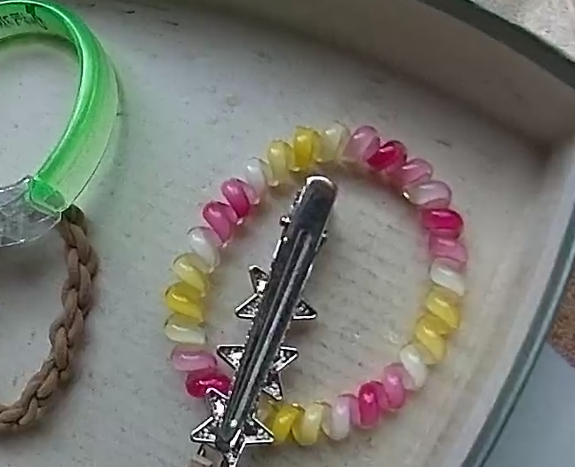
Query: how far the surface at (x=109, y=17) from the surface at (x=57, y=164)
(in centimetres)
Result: 5.3
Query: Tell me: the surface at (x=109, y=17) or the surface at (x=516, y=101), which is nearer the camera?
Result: surface at (x=516, y=101)
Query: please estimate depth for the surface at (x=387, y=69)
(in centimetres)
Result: 13.1
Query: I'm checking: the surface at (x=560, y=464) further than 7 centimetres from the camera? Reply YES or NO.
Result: YES
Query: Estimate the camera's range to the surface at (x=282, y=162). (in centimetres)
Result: 12.3
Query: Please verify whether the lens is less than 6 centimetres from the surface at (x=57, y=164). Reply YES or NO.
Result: NO
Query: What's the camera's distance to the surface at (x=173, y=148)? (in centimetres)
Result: 13.2
